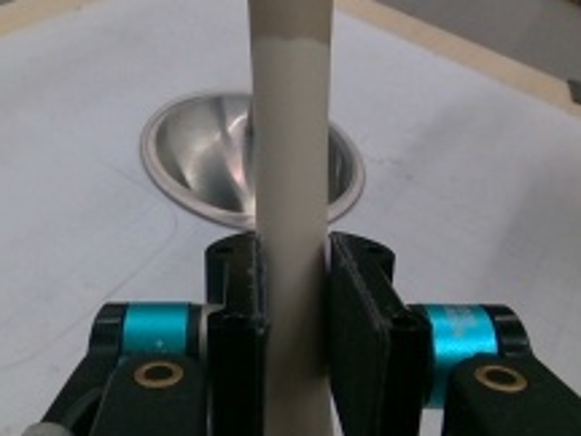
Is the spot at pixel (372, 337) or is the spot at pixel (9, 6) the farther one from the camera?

spot at pixel (9, 6)

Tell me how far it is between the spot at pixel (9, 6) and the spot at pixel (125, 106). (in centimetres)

20.0

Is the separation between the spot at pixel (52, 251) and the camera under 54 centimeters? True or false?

true

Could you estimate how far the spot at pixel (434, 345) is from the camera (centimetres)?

7.8

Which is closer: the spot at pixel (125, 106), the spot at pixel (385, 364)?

spot at pixel (385, 364)

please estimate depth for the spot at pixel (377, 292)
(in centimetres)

8.6

